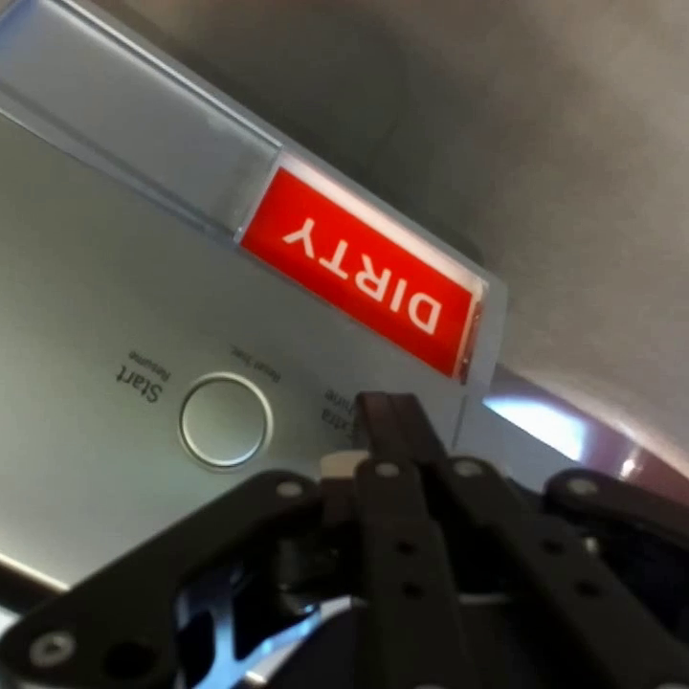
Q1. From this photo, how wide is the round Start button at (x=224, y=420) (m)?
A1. 0.023 m

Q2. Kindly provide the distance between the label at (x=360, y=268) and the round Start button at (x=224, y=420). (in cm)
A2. 7.1 cm

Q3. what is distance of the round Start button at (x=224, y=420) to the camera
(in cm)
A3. 16.6 cm

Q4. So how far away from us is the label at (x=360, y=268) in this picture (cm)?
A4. 21.0 cm

